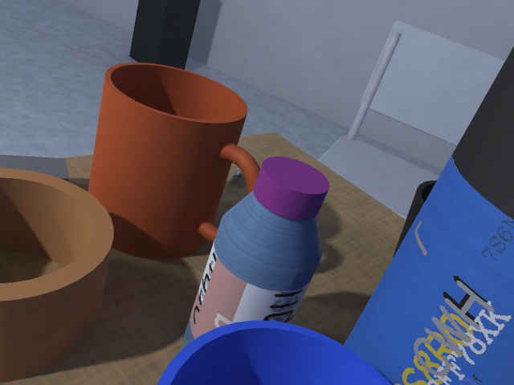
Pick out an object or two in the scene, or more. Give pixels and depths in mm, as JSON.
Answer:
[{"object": "mug", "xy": [165, 157], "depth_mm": 252}]

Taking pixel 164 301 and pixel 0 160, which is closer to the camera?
pixel 164 301

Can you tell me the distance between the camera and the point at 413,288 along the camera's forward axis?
138mm

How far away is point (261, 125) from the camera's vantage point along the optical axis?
2720 mm

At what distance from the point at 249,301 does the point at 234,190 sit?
0.198 m

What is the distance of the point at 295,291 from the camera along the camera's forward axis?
0.202 metres

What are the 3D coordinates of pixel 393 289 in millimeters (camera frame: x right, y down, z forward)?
(43, 31, 148)

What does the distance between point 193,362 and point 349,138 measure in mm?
1485

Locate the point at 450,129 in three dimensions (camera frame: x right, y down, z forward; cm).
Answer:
(59.6, -19.4, 143.4)

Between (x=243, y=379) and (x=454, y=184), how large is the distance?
8.8cm

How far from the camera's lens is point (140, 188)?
26.2 centimetres

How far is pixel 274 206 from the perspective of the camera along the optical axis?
188 mm

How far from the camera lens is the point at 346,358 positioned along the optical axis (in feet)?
0.466

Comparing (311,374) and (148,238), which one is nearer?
(311,374)

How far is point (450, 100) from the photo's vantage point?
1405 millimetres

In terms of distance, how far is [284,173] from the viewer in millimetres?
193

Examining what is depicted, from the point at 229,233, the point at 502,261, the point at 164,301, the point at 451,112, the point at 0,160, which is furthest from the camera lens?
the point at 451,112

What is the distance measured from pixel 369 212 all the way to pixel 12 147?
5.515 ft
